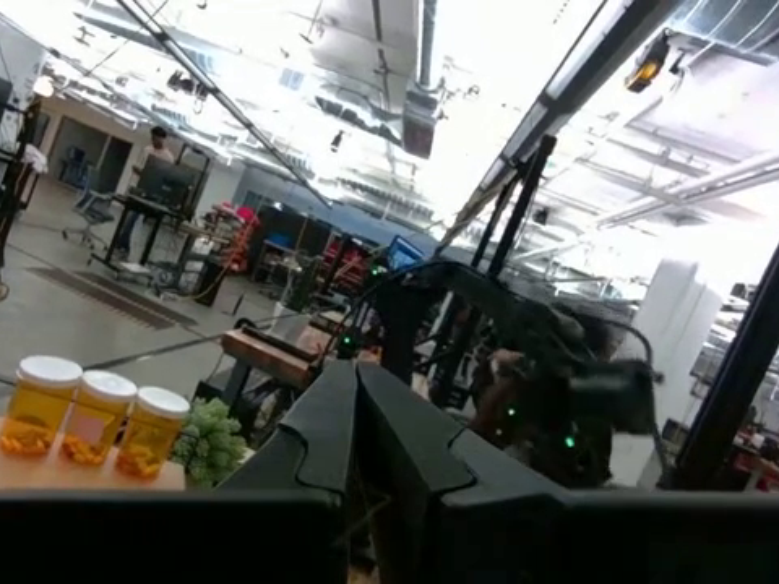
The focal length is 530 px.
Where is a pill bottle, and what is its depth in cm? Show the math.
Position in the image: (46, 373)
Endpoints: (22, 453), (54, 356)
Span in pixels = sqrt((54 - 22)^2 + (453 - 356)^2) = 102 px
Actual span: about 7.6 cm
Depth = focal length * actual span / span in pixels = 530 * 7.6 / 102 = 39.5 cm
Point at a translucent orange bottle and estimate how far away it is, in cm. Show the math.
Position in the image: (161, 406)
Endpoints: (139, 476), (166, 391)
Span in pixels = sqrt((166 - 139)^2 + (476 - 391)^2) = 89 px
Actual span: about 7.2 cm
Depth = focal length * actual span / span in pixels = 530 * 7.2 / 89 = 42.9 cm
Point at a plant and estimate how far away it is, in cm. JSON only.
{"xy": [208, 451], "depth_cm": 63.3}
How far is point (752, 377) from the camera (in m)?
0.63
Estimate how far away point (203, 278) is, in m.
5.71
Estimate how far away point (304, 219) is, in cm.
546.1
